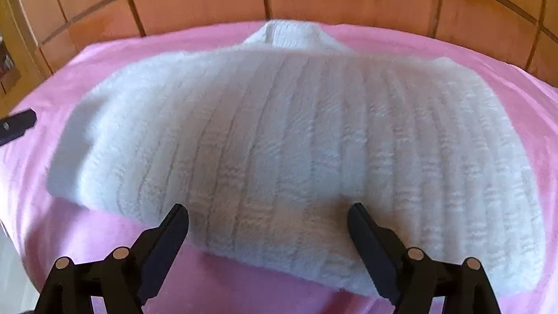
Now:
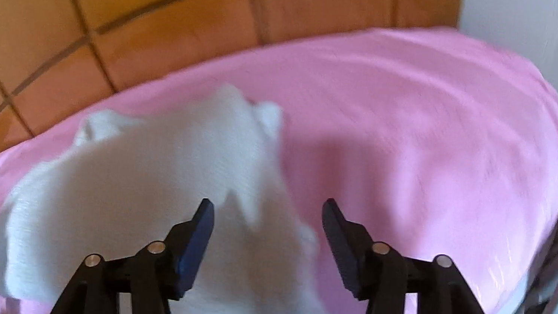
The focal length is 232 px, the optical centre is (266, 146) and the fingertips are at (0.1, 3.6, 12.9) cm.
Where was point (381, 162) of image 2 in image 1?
[541, 179]
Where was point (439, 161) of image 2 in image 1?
out of view
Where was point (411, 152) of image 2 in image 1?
[554, 181]
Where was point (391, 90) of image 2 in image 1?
[539, 126]
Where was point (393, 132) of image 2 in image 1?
[547, 160]
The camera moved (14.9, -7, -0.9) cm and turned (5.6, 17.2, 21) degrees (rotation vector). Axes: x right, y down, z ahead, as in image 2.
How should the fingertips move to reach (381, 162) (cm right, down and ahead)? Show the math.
In image 1: (541, 179)
Lens distortion: too large to triangulate
Depth ≈ 20.3 cm
Right of the camera ≈ 11.1 cm
Down from the camera ≈ 1.5 cm
Offset = (right, down, depth) - fingertips = (11.1, 1.5, 20.3) - (0.1, 3.6, 12.9) = (11.0, -2.1, 7.4) cm
Between the fingers? no
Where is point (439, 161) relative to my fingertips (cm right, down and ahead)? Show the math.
In image 1: out of view, so can't triangulate
Depth ≈ 18.5 cm
Right of the camera ≈ 17.4 cm
Down from the camera ≈ 1.5 cm
Offset = (right, down, depth) - fingertips = (17.4, 1.5, 18.5) - (0.1, 3.6, 12.9) = (17.3, -2.1, 5.6) cm
Between the fingers? no
